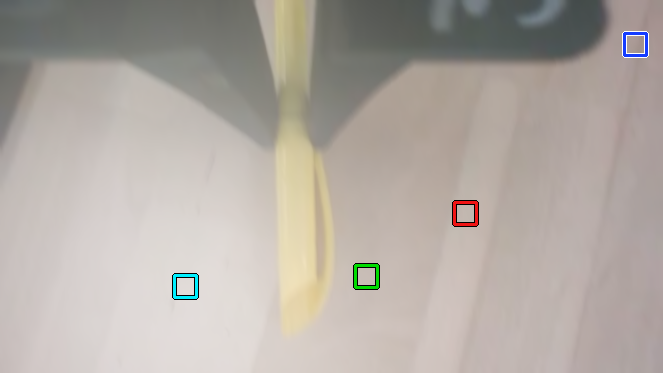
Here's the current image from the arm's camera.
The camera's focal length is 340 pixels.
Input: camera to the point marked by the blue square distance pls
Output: approximately 115 millimetres
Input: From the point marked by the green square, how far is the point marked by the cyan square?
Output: approximately 61 millimetres
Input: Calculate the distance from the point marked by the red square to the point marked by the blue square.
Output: approximately 83 millimetres
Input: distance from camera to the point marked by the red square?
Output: approximately 111 millimetres
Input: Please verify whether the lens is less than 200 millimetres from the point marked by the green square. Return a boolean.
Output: true
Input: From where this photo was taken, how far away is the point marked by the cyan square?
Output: approximately 114 millimetres
